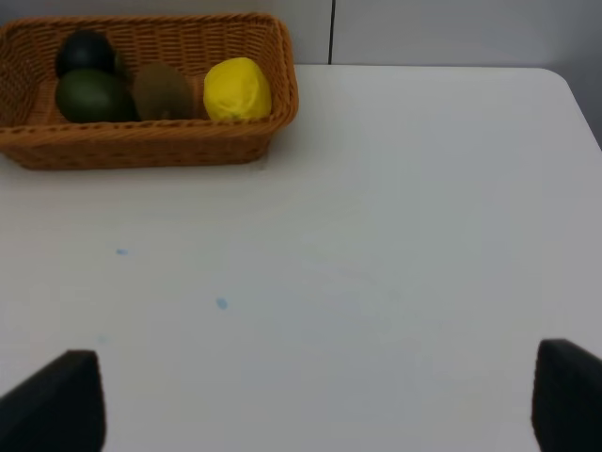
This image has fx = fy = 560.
Estimate the camera's range to the surface at (185, 380). Give it in mm.
Answer: ~361mm.
So how far is the orange-tan basket near (151, 141) from the surface at (168, 190)? Give it in mm.
Answer: ~47mm.
How far is the orange-tan basket near (151, 141) from me, looking through this camera? Give it in mm.
Answer: ~444mm.
quick q: the surface at (333, 107) farther from cam than the surface at (435, 414)? (Y/N)
Answer: Y.
The surface at (168, 190) closer than the surface at (560, 426)? (Y/N)
Answer: N.
Say how far the surface at (185, 380) is from the surface at (194, 242). Give it in mm.
Answer: ~115mm.
